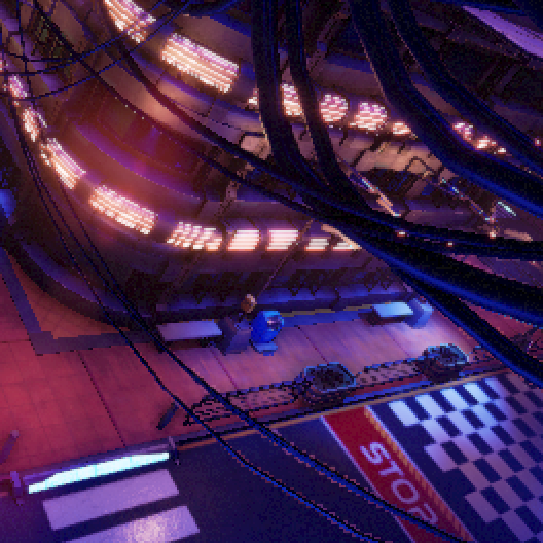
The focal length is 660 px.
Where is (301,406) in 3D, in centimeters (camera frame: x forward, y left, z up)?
(2313, -72, -430)

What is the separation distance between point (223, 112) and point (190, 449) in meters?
9.46

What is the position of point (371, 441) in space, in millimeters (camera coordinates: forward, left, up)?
(24151, -2998, -5499)

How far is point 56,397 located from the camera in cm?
1745

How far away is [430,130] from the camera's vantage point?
4.33 meters

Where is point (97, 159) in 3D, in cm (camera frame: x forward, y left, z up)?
(1772, 490, 317)

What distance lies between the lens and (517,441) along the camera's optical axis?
29.4 m

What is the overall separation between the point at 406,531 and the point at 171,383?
8.07 meters

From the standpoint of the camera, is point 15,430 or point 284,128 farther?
point 15,430

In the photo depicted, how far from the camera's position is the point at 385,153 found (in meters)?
22.6

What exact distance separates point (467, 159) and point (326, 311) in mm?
24585

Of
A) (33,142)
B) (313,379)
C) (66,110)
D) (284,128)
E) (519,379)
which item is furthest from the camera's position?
(519,379)

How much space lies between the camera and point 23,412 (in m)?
16.5

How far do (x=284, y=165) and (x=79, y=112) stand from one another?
15.0 meters

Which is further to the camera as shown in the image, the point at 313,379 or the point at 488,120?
the point at 313,379

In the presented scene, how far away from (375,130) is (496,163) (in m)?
16.1

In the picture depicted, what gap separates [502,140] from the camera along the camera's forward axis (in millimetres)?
3731

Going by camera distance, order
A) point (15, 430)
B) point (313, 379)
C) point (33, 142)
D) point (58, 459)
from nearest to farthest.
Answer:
point (15, 430) < point (58, 459) < point (33, 142) < point (313, 379)

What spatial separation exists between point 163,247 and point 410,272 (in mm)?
15764

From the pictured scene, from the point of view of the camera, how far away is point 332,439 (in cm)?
2307

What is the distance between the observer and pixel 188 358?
71.1ft

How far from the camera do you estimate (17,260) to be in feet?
66.8

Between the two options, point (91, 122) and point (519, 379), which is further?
point (519, 379)
